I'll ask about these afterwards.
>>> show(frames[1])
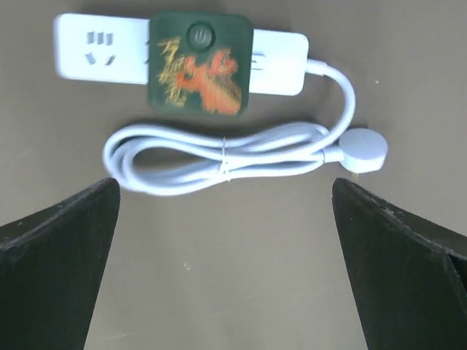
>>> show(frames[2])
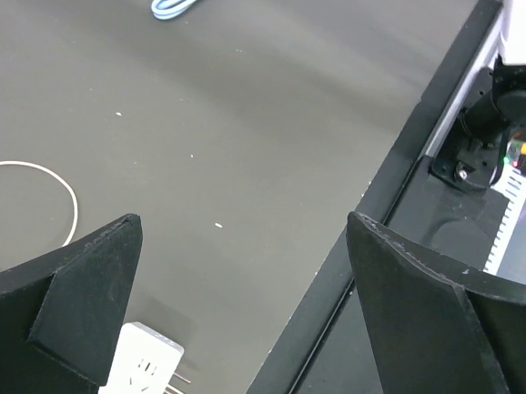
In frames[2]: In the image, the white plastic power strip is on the right.
